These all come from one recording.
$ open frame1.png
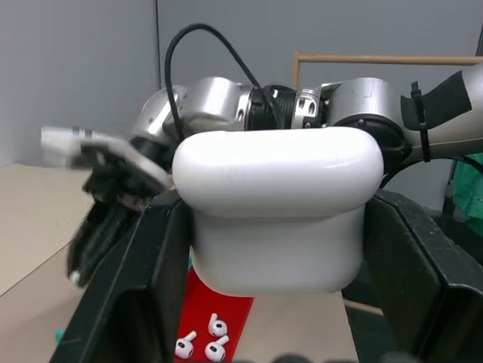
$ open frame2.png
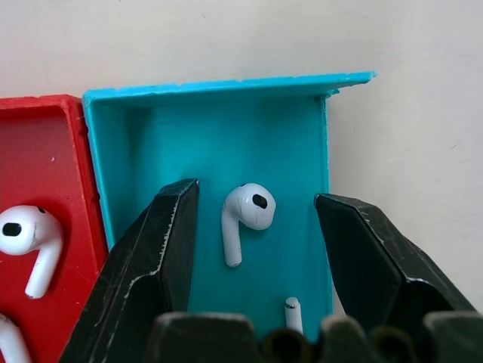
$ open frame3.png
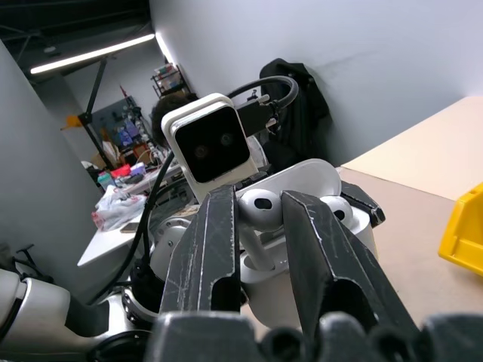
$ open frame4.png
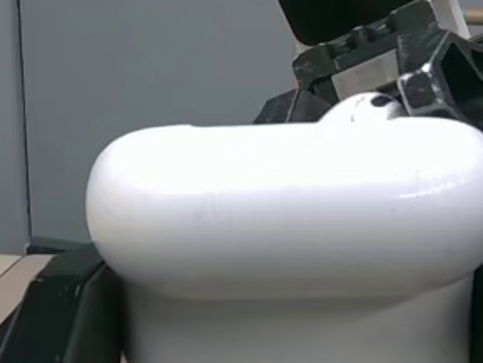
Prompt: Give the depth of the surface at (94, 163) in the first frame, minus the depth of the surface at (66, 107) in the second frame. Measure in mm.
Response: 195 millimeters

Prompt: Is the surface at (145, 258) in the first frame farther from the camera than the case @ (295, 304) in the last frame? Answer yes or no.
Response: No

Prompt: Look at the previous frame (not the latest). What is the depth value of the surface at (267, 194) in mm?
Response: About 103 millimeters

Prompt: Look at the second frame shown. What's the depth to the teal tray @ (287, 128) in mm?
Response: About 105 millimeters

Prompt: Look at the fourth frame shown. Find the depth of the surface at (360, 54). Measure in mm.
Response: About 173 millimeters

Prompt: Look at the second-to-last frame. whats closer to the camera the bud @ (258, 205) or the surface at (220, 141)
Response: The bud @ (258, 205)

